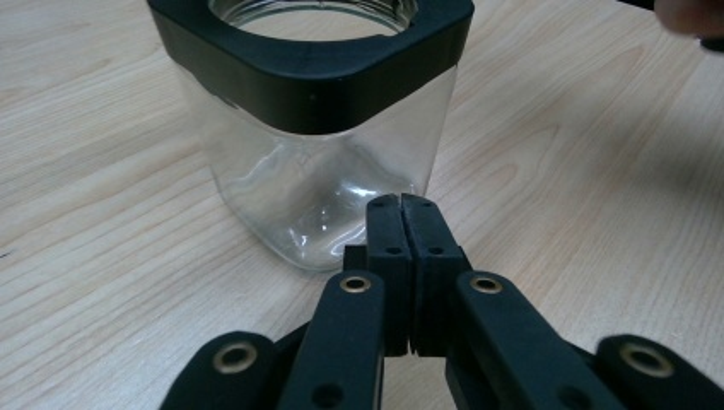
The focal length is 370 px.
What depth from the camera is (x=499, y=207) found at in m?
0.166

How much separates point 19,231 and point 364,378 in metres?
0.168

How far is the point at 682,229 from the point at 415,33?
159mm

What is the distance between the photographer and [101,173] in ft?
0.551

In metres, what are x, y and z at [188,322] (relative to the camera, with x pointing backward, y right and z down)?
(-0.126, -0.060, 0.039)

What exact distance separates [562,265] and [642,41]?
250 millimetres

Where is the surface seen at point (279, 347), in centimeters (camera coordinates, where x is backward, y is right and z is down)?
(-6.1, -1.4, 2.3)

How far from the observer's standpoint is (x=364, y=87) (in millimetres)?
79

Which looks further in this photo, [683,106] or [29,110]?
[683,106]

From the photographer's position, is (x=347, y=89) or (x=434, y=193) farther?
(x=434, y=193)

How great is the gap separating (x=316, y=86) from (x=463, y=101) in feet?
0.545

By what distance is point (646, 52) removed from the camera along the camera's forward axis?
27.6 cm

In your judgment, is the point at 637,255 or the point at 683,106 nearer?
the point at 637,255

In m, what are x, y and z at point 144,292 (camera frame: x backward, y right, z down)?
(-0.132, -0.079, 0.031)

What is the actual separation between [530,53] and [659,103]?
0.286 feet

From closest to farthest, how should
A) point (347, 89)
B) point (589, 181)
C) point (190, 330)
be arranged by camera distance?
point (347, 89), point (190, 330), point (589, 181)

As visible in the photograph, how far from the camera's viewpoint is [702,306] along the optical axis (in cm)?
13.9

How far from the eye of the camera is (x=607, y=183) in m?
0.181

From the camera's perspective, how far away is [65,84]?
0.210 m

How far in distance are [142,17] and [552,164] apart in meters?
0.296

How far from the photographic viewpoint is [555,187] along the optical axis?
177 mm

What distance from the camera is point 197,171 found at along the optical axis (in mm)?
172

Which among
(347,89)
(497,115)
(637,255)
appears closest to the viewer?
(347,89)
